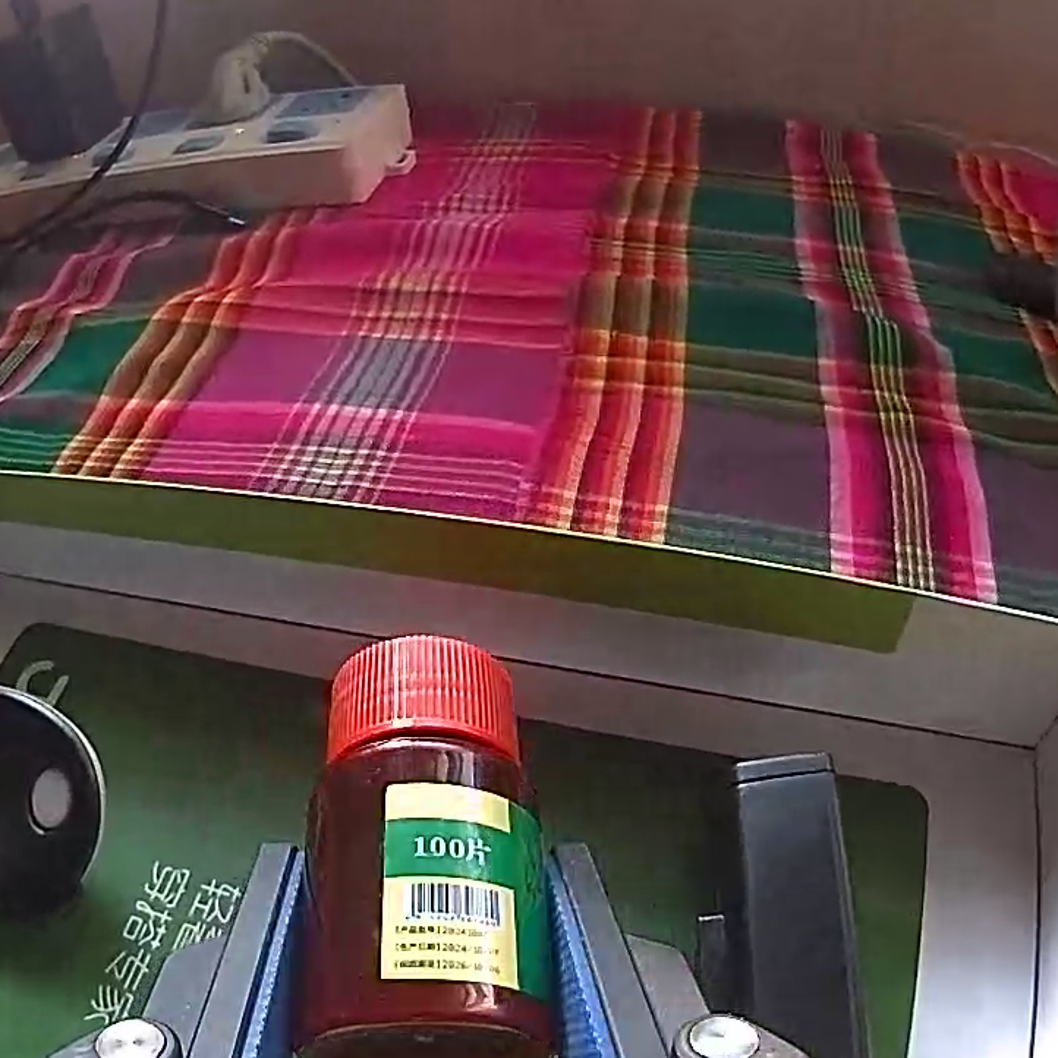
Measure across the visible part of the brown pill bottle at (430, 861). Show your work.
Actual span ≈ 2.9 cm
Opposite edges: (308, 861), (541, 861)
Apparent span = 541 - 308 = 233 px
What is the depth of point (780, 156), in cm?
30.0
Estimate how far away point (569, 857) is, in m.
0.11
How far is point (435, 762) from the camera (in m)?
0.11
